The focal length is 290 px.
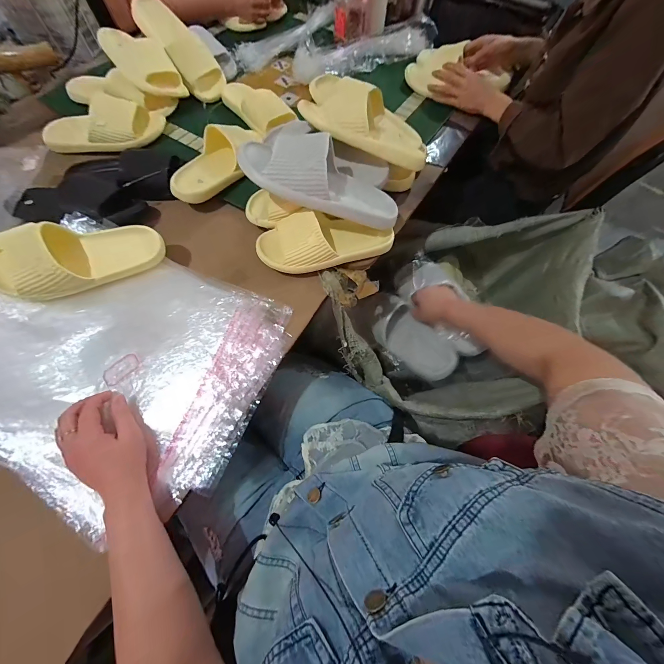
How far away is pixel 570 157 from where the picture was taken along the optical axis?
0.636 m

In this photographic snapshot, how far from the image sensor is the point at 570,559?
0.174m

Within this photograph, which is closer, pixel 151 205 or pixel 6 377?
pixel 6 377

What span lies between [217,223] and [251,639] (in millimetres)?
631

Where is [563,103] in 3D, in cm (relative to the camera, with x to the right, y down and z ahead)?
(47.0, -46.5, 59.5)

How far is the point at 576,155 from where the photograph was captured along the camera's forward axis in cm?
62.8

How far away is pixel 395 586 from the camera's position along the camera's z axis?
210 mm

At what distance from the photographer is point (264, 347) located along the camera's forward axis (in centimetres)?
46.0

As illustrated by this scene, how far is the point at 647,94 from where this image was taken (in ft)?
1.805

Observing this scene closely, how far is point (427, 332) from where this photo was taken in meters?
0.634

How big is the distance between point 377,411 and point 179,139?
761 millimetres

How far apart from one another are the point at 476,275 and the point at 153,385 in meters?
0.888

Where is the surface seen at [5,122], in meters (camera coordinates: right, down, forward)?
(-0.766, -0.491, 0.687)

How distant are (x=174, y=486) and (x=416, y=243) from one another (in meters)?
0.741

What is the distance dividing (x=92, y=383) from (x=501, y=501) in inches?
20.28

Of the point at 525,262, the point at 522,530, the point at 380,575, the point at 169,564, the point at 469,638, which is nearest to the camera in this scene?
the point at 469,638

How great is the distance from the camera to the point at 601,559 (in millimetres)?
165

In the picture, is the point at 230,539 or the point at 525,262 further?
the point at 525,262

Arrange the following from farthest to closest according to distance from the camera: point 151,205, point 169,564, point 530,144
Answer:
point 530,144
point 151,205
point 169,564

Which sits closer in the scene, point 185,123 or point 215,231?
point 215,231

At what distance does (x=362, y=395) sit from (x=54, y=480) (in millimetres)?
479

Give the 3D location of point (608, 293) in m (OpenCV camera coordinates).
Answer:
(0.601, -0.083, 0.634)

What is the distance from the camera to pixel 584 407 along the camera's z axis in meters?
0.274
